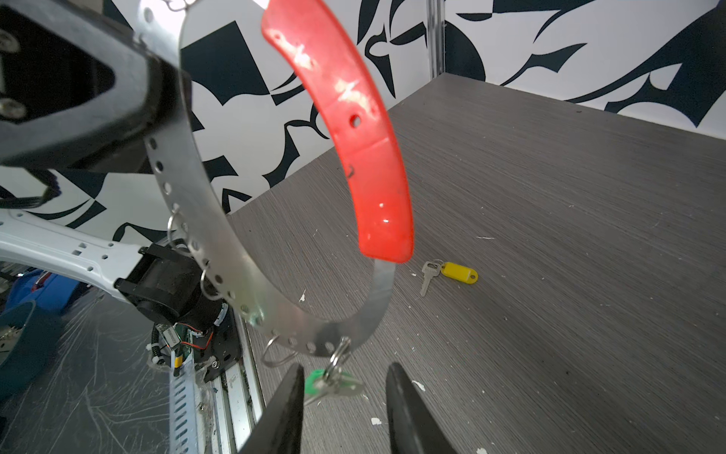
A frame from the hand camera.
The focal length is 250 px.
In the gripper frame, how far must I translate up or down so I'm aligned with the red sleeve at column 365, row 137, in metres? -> Up by 0.077 m.
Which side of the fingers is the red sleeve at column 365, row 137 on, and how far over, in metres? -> Right by 0.007 m.
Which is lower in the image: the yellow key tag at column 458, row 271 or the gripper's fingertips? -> The gripper's fingertips.
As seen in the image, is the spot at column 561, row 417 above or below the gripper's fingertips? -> Below.
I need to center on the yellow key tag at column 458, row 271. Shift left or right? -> Right.
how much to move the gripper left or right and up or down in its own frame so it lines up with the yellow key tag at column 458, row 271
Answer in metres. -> Right by 0.159 m, down by 0.119 m.
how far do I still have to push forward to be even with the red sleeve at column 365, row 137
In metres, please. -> 0.013 m.
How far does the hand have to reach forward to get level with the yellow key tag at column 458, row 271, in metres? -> 0.226 m.
